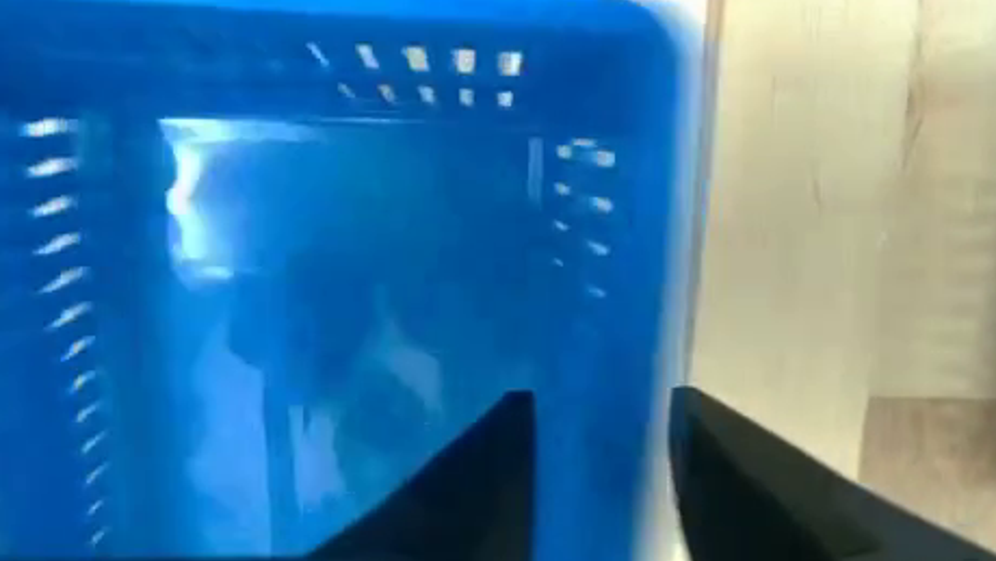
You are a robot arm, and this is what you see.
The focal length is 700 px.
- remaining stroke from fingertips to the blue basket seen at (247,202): 0.05m
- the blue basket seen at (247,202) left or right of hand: left
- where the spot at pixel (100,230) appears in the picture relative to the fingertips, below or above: above
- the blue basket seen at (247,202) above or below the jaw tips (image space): above
